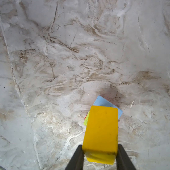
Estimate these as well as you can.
### hey which is nearer the gripper tips, the wood block tower @ (103, 101) or the yellow painted wood block @ (100, 127)?
the yellow painted wood block

